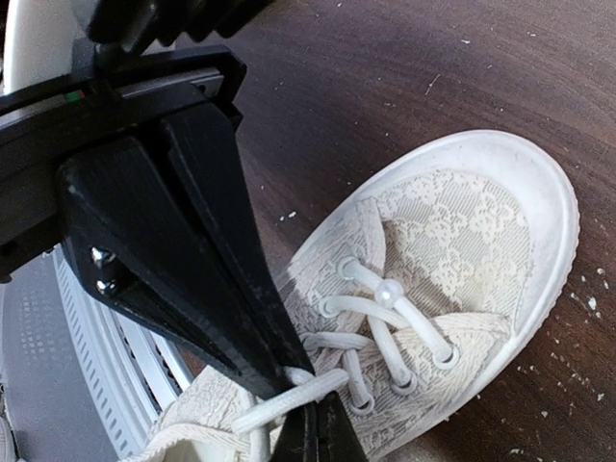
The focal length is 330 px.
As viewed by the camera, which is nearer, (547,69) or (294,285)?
(294,285)

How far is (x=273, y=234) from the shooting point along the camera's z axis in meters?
0.196

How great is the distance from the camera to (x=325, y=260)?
12.2 centimetres

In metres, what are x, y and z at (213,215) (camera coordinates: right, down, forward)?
(-0.023, -0.003, 0.072)

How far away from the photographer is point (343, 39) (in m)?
0.219

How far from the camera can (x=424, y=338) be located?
92 mm

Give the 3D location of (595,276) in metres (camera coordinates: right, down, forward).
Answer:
(0.131, 0.022, 0.111)

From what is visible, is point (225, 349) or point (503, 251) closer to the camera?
point (225, 349)

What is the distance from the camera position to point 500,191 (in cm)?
9.8

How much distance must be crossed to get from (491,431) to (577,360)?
51mm

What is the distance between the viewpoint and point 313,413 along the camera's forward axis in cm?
7.5

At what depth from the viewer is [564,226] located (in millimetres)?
85

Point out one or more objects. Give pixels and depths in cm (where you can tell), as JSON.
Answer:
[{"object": "white laces", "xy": [377, 325]}, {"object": "sneaker", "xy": [452, 221], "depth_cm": 11.0}]

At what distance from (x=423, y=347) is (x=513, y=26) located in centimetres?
21.0

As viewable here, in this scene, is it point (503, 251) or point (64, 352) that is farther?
point (64, 352)

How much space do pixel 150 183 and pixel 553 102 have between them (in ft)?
0.641

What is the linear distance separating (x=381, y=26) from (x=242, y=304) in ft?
0.738

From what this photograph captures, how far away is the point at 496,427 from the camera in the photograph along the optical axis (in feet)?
0.370
